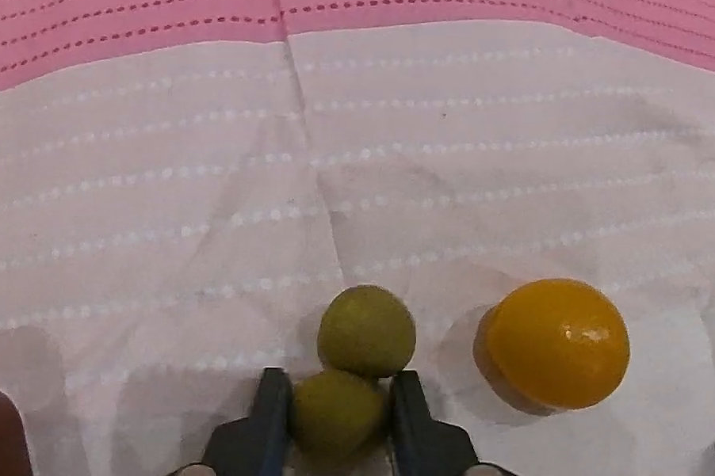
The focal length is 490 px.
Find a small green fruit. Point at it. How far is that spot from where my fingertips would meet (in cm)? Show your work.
Where the fingertips would meet: pixel (341, 390), depth ≈ 13.1 cm
Small green fruit: pixel (338, 417), depth ≈ 10.3 cm
Forward = object depth − fingertip depth = 10.3 − 13.1 = -2.8 cm
Right of the fingertips ≈ -0.1 cm
Down from the fingertips ≈ -0.1 cm
Total distance = √(forward² + right² + down²) = √((-2.8)² + (-0.1)² + (-0.1)²) = 2.8 cm
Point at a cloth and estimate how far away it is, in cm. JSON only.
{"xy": [187, 198], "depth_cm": 14.1}
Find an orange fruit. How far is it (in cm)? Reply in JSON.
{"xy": [556, 344], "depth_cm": 10.7}
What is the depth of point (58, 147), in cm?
14.4
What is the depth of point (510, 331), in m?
0.116
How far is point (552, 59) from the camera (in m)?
0.176
